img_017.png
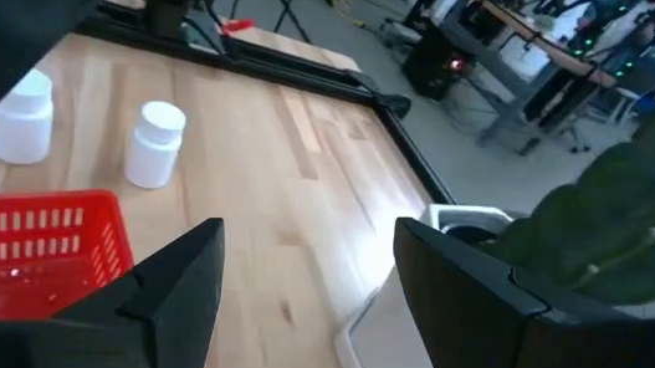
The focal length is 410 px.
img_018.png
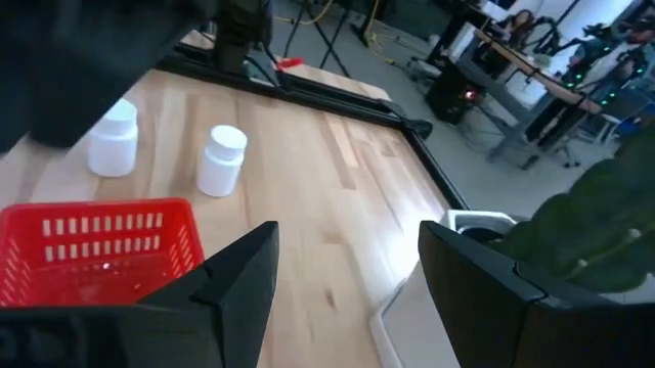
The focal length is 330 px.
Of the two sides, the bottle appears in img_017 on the left.
